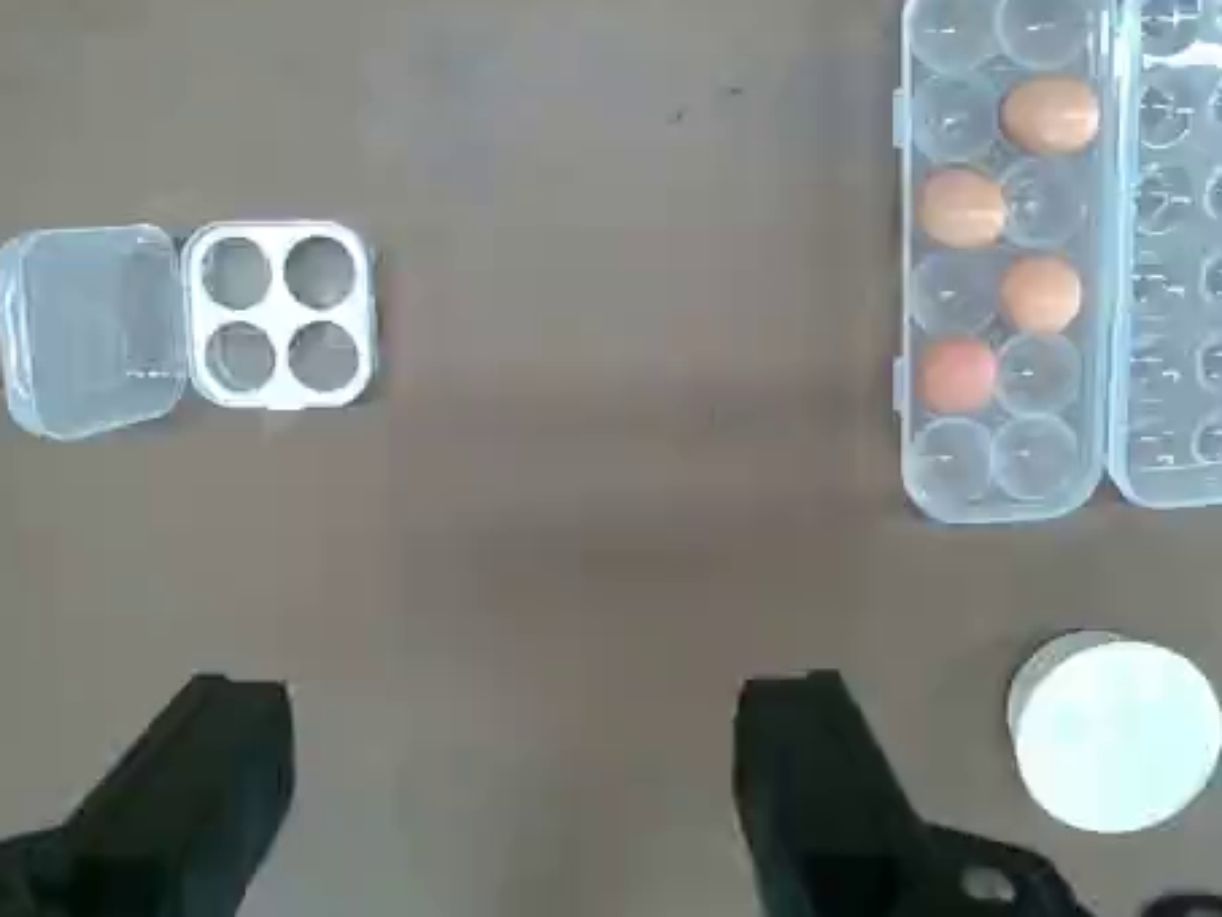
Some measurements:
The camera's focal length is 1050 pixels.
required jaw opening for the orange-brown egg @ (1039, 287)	4.1 centimeters
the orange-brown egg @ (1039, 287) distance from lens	54.5 centimeters
